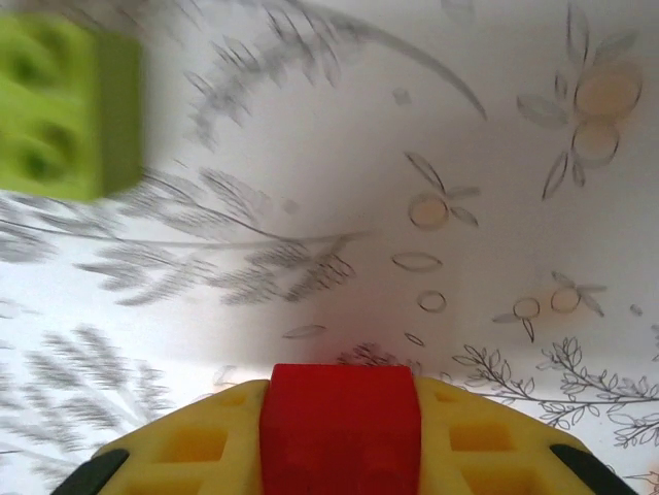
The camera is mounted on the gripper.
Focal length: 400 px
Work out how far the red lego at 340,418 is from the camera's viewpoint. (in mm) 73 mm.
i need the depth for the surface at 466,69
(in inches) 3.2 in.
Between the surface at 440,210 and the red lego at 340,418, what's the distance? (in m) 0.049 m.
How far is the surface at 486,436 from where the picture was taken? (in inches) 2.7 in.
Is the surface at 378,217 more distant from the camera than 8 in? No.
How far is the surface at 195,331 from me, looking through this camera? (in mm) 107 mm.
